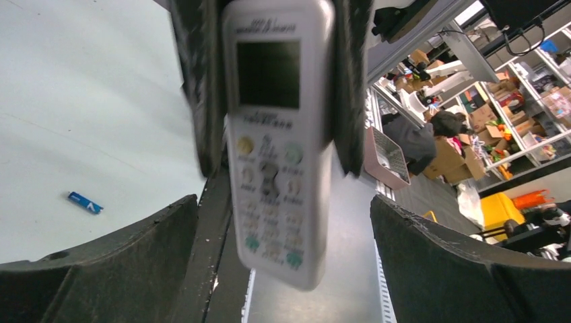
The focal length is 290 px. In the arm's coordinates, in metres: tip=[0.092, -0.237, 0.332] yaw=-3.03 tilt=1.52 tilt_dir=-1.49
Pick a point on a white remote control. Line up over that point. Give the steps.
White remote control: pixel (276, 31)
Where the gripper would land: (130, 303)
Gap right in the picture ~ -0.047 m, after correcting for the viewing angle (in raw pixels, the point is right of the landing spot)
Gap up in the picture ~ 0.027 m
Picture right, in the arm's axes = (cos(yaw), sin(yaw)) = (cos(-3.03), sin(-3.03)) = (-0.994, -0.111)
Picture up, in the arm's axes = (-sin(yaw), cos(yaw)) = (0.111, -0.994)
Move = gap right * picture right + gap up * picture up = -0.047 * (-0.994, -0.111) + 0.027 * (0.111, -0.994) = (0.050, -0.022) m
Target = tip + move = (0.092, -0.237) + (0.050, -0.022) = (0.142, -0.259) m
Length of the move = sqrt(0.050**2 + (-0.022)**2) = 0.055 m
Lined up to begin with (within 0.02 m)? 0.055 >= 0.02, so no
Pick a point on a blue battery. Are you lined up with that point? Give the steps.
Blue battery: pixel (82, 201)
Where the gripper would land: (130, 303)
Gap right in the picture ~ -0.095 m
Gap up in the picture ~ 0.111 m
Picture right, in the arm's axes = (cos(yaw), sin(yaw)) = (cos(-3.03), sin(-3.03)) = (-0.994, -0.111)
Picture up, in the arm's axes = (-sin(yaw), cos(yaw)) = (0.111, -0.994)
Move = gap right * picture right + gap up * picture up = -0.095 * (-0.994, -0.111) + 0.111 * (0.111, -0.994) = (0.107, -0.100) m
Target = tip + move = (0.092, -0.237) + (0.107, -0.100) = (0.199, -0.337) m
Length of the move = sqrt(0.107**2 + (-0.100)**2) = 0.146 m
Lined up (within 0.02 m)? 0.146 >= 0.02, so no
